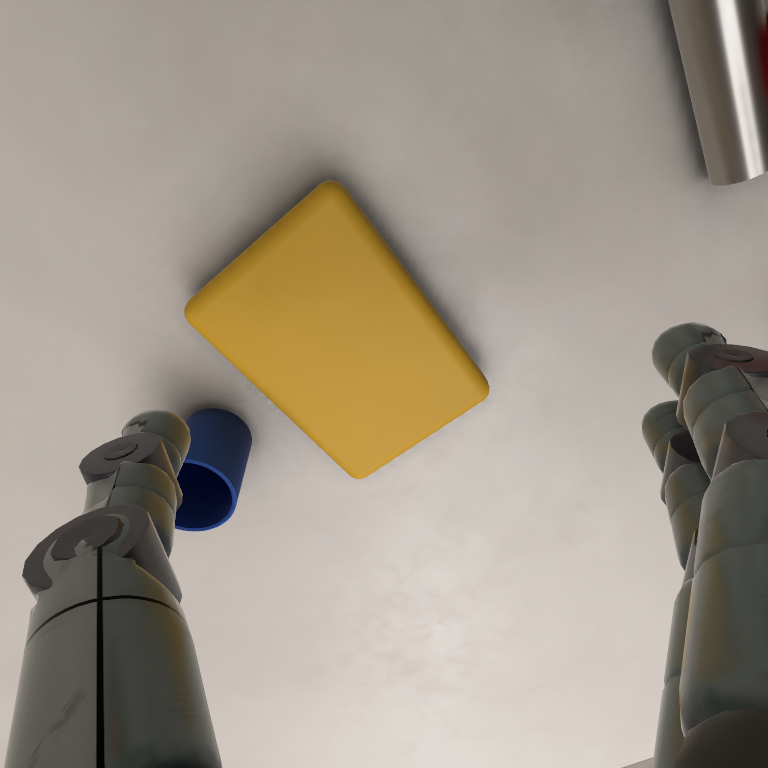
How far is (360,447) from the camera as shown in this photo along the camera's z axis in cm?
25.1

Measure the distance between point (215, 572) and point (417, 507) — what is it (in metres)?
0.159

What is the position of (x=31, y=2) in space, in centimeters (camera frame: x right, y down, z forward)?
(-14.0, -15.2, 17.4)

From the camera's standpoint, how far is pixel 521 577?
349 millimetres

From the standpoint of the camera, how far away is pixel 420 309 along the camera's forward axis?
216 mm

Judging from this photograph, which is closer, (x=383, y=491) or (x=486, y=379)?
(x=486, y=379)

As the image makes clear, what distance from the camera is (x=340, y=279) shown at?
0.206 meters

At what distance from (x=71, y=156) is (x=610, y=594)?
464 millimetres

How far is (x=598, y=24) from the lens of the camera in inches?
7.42

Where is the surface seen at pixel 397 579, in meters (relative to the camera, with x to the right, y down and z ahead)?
(0.011, 0.152, 0.342)

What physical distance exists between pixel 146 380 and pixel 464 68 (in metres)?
0.227

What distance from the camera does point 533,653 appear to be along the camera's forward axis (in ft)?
1.306

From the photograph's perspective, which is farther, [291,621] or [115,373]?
[291,621]

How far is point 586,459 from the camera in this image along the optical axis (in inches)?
11.73

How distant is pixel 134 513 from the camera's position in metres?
0.084

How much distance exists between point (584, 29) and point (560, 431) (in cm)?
21.0

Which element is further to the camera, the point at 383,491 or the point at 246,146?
the point at 383,491

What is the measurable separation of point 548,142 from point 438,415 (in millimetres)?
145

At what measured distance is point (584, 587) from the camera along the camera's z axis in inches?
14.16

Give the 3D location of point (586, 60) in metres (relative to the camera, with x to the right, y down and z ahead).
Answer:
(0.090, -0.143, 0.194)

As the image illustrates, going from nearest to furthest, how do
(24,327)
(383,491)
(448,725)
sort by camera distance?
(24,327)
(383,491)
(448,725)

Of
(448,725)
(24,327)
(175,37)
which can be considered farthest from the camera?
(448,725)

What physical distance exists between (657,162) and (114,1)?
9.81 inches
